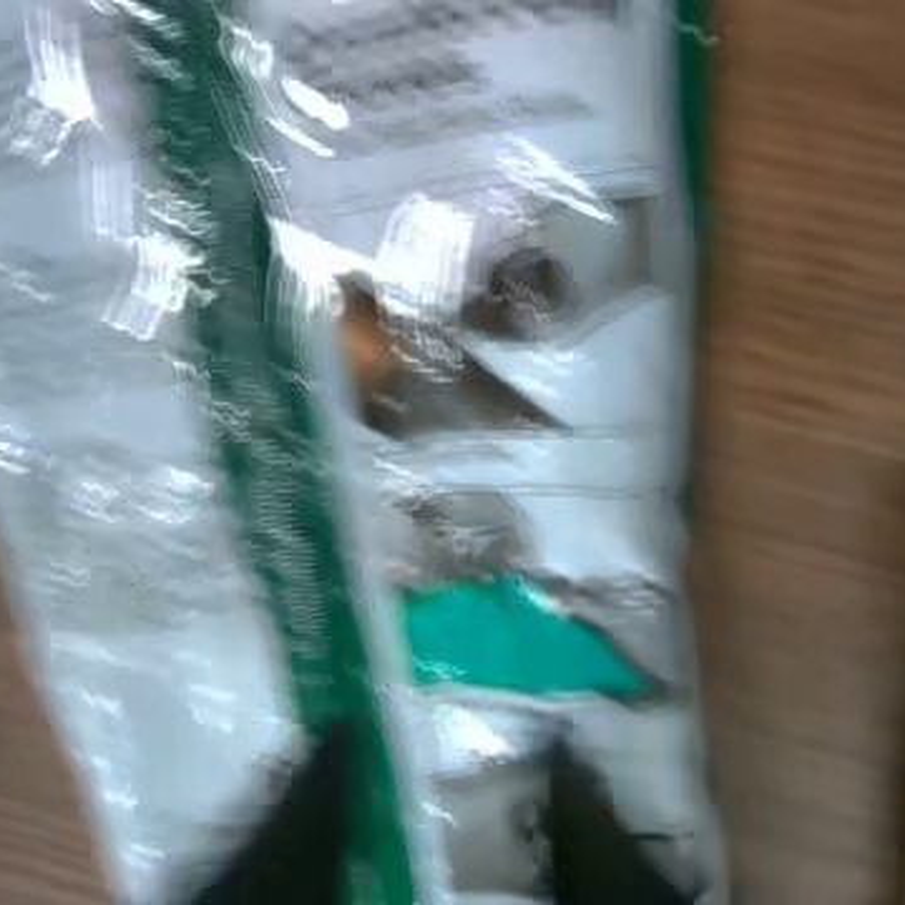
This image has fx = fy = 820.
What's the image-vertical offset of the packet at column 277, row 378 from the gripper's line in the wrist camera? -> 2.1 cm up
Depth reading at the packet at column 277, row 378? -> 14.9 cm
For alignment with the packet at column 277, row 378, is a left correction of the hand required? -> yes
